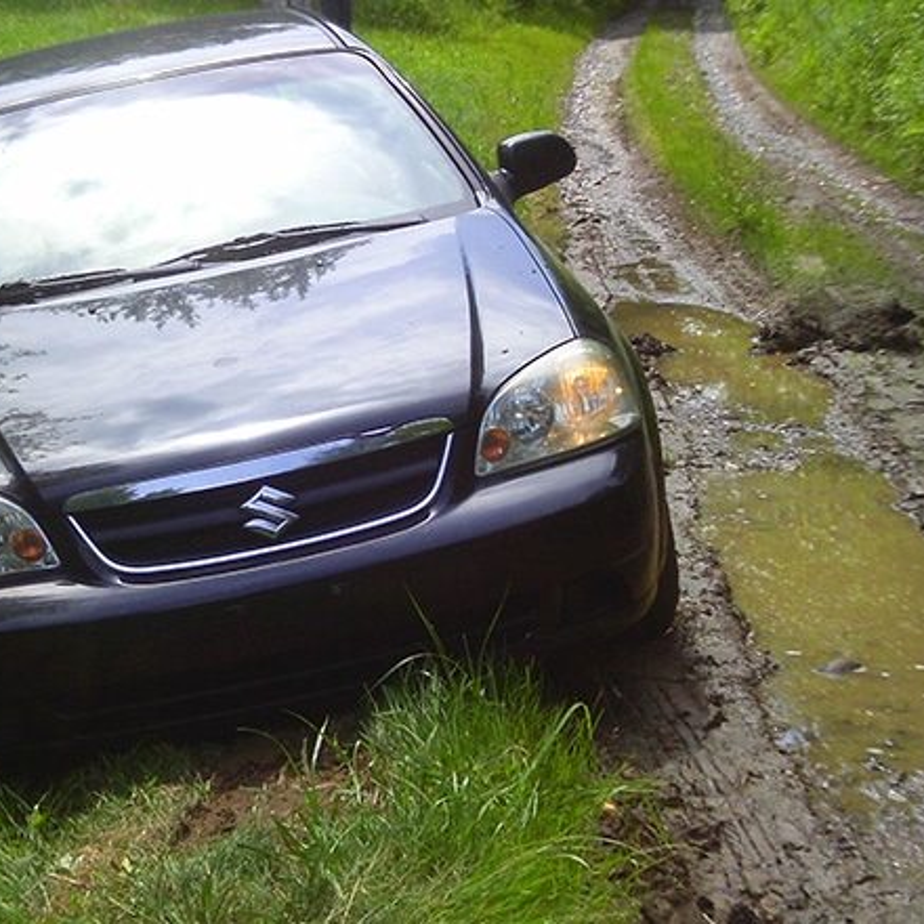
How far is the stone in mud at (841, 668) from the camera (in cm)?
381.1
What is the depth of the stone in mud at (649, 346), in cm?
667.4
